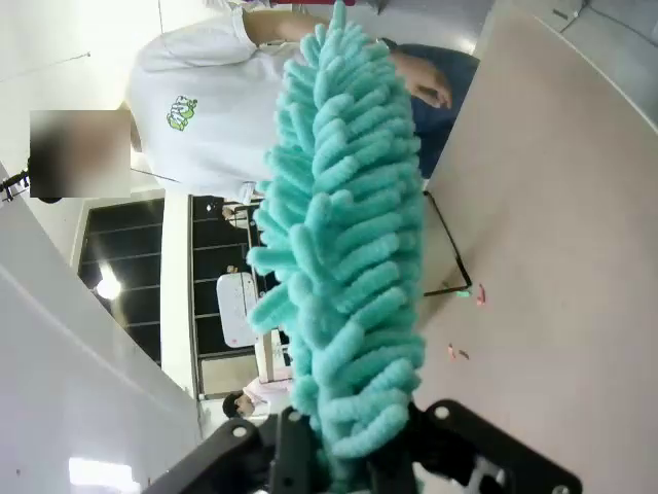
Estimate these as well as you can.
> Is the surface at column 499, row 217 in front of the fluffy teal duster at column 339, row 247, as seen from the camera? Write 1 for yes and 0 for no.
0
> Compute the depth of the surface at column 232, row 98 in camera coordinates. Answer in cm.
70.7 cm.
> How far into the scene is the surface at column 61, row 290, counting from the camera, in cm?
232.3 cm.
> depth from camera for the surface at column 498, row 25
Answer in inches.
15.8 in.
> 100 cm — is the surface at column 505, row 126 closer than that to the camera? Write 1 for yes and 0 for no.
1
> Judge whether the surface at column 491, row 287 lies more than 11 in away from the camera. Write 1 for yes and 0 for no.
1
